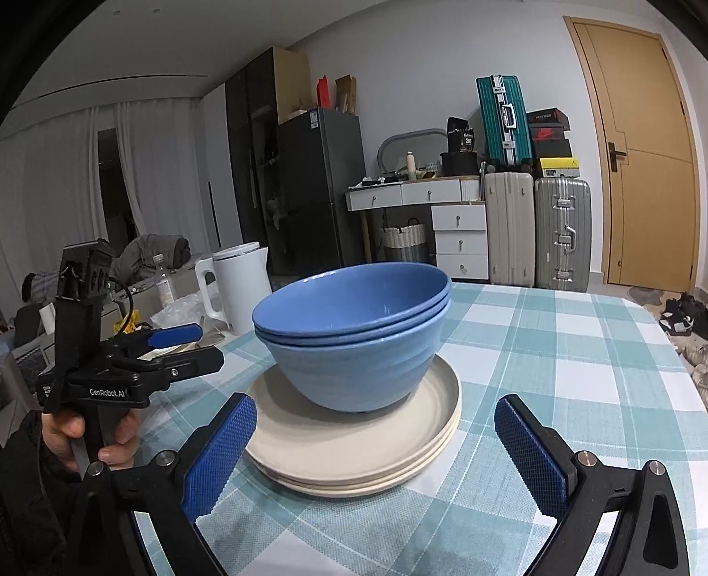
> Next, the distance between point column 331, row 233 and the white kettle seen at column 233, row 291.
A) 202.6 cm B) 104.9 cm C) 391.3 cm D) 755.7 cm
A
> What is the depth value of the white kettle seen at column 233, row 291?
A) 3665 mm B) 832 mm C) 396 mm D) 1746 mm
B
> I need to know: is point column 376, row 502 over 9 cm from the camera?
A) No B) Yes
B
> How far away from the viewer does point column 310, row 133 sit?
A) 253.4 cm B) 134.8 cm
A
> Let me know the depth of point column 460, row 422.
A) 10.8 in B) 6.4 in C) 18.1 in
A
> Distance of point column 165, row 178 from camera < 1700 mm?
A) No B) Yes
A
